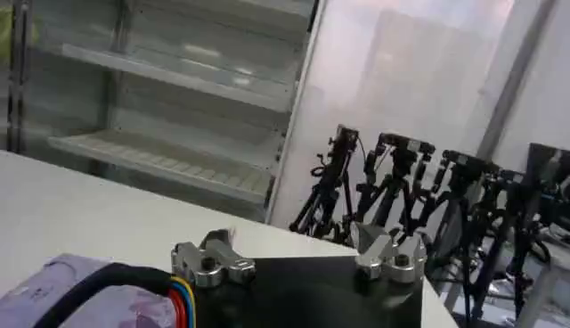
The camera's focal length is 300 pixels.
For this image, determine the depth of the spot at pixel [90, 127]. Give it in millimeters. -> Roughly 1393 millimeters from the viewpoint.
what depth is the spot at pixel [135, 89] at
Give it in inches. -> The spot at pixel [135, 89] sits about 57.7 inches away.
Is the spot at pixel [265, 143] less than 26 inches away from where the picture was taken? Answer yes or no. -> No.
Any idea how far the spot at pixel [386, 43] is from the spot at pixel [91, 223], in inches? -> roughly 60.7 inches
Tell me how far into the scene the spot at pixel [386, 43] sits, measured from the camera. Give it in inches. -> About 61.1 inches from the camera.
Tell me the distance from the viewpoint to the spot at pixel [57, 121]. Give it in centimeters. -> It's 120.1 centimeters away.
